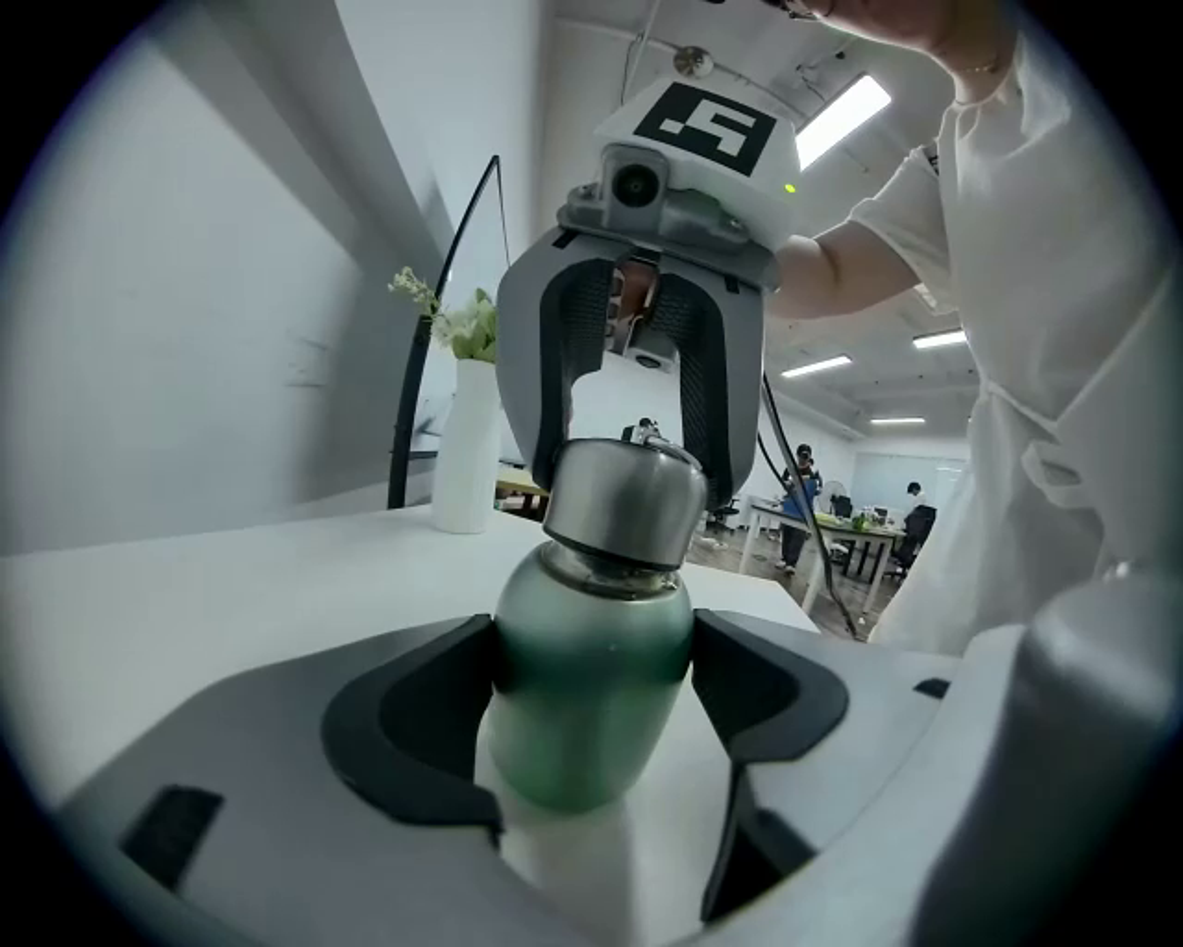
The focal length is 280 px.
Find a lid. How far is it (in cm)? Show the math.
Position in the image: (625, 502)
Endpoints: (611, 557), (641, 444)
Apparent size = √((641 − 611)² + (557 − 444)²) = 117 px
Physical size ≈ 3.6 cm
Depth = focal length × physical size ÷ apparent size = 280 × 3.6 ÷ 117 = 8.6 cm
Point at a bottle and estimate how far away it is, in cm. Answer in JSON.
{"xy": [594, 613], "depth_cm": 8.3}
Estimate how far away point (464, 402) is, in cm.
36.3
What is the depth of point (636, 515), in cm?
8.4
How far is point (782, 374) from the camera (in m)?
4.808
